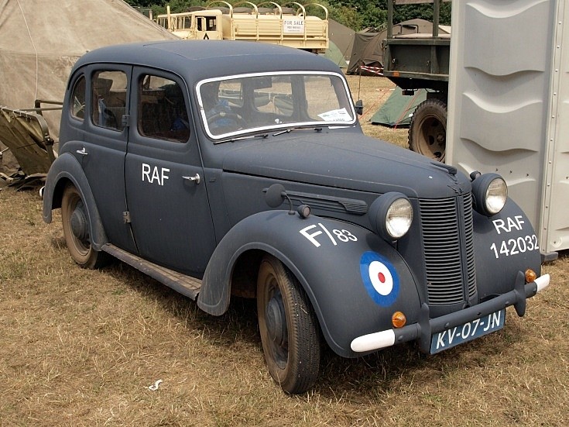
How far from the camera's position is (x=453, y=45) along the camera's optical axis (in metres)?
6.05

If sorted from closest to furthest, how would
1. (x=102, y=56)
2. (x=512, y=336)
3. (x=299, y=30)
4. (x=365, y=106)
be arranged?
(x=512, y=336) → (x=102, y=56) → (x=365, y=106) → (x=299, y=30)

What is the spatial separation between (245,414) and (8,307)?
90.6 inches

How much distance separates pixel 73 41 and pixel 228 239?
6803 millimetres

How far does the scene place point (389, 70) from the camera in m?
9.84

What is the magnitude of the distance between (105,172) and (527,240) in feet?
9.31

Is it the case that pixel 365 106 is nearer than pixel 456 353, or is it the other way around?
pixel 456 353

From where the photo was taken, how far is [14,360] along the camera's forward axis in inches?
161

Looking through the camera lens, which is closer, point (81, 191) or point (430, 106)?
point (81, 191)

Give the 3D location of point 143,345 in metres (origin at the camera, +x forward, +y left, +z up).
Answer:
(4.22, 0.84, -0.79)

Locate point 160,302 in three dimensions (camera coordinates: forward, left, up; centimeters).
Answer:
(489, 86, -62)

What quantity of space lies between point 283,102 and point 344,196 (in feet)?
3.63

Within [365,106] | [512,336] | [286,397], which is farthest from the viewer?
[365,106]

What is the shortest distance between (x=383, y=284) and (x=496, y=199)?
95cm

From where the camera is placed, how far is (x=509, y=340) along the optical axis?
420 centimetres

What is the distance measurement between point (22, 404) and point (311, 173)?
1.89 m

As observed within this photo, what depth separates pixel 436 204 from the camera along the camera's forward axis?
341 cm

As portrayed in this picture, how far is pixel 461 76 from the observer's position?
19.8 ft

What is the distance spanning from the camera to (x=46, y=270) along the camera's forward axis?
556 centimetres

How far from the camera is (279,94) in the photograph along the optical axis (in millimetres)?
4441

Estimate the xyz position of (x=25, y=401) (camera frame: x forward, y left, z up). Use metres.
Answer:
(3.59, 1.32, -0.96)

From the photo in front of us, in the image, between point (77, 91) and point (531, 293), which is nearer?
point (531, 293)

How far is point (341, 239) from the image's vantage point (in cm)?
334
